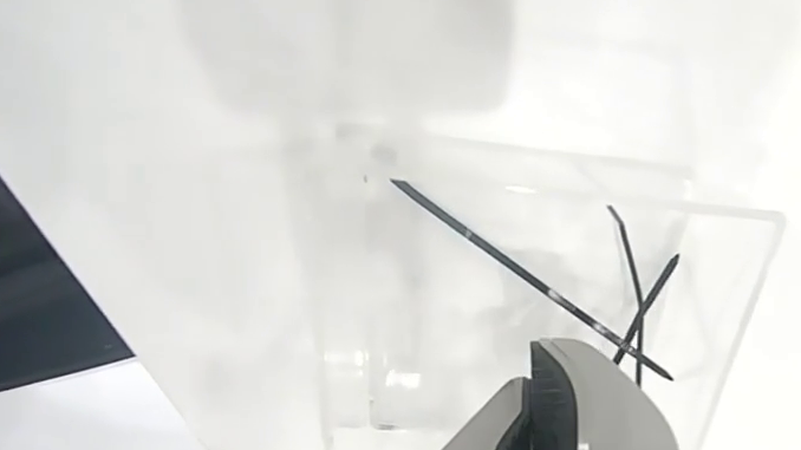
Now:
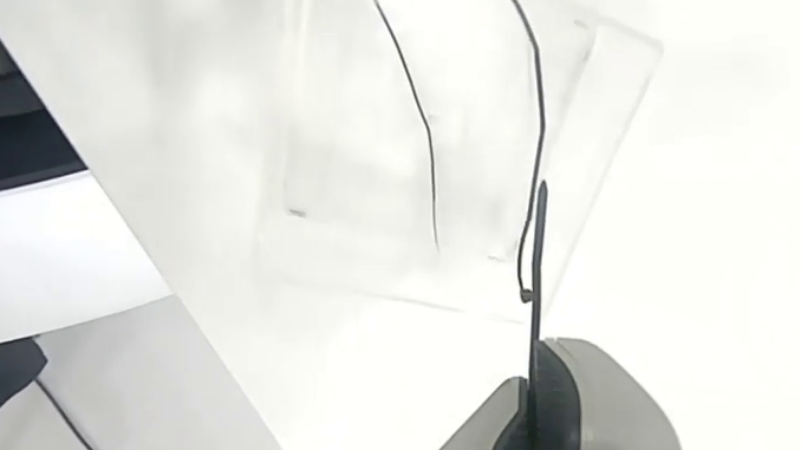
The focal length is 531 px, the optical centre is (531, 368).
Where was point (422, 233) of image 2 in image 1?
hidden
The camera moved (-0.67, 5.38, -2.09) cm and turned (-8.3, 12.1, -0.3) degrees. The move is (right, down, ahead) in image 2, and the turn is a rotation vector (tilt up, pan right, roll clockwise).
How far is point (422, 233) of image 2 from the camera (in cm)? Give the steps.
Same point in image 1: hidden, so can't triangulate
Estimated depth ≈ 19.8 cm
